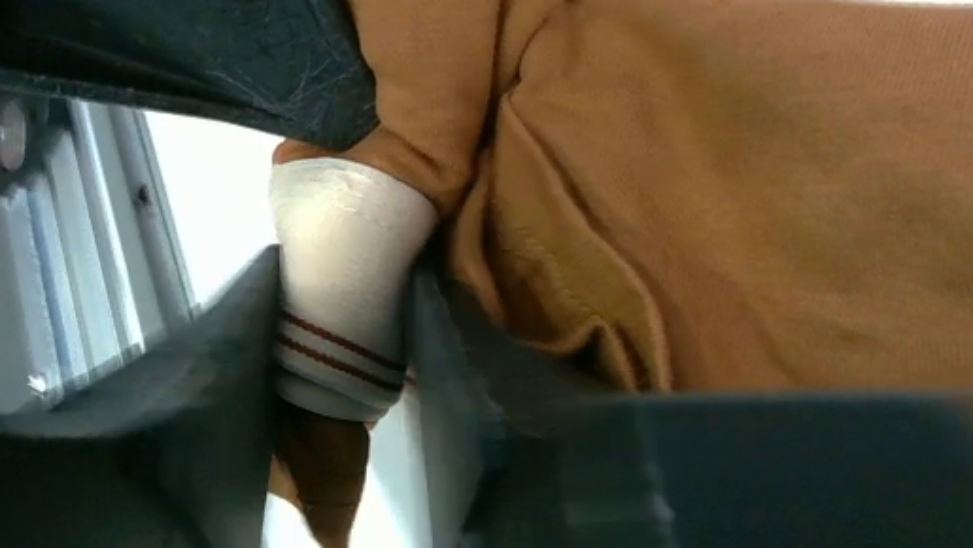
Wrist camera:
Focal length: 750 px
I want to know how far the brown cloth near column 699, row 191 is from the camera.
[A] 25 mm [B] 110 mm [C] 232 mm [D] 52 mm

[B] 110 mm

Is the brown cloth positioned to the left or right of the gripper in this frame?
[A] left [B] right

[B] right

